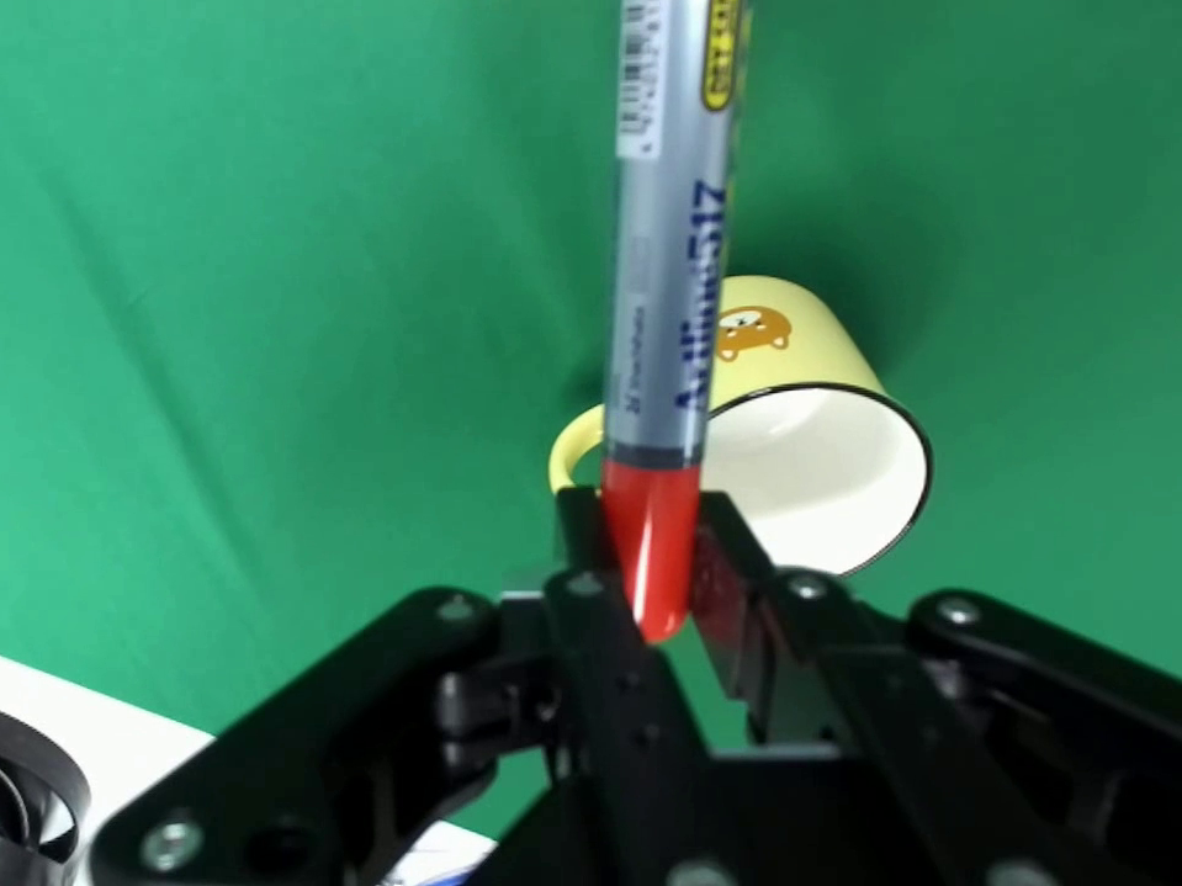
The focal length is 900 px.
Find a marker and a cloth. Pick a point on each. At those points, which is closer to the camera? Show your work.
Marker: pixel (668, 307), depth ≈ 13.8 cm
Cloth: pixel (286, 296), depth ≈ 34.8 cm
Comparison: 13.8 < 34.8
Answer: marker
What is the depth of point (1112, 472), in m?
0.407
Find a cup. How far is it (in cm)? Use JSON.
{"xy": [804, 430], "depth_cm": 36.6}
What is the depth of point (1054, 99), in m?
0.303
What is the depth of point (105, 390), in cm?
37.6
